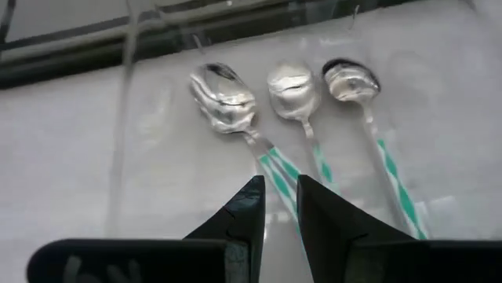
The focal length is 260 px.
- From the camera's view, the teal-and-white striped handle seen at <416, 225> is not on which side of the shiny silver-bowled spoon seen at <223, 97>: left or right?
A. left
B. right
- A
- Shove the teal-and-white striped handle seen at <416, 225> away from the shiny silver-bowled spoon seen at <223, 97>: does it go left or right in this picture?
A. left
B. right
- B
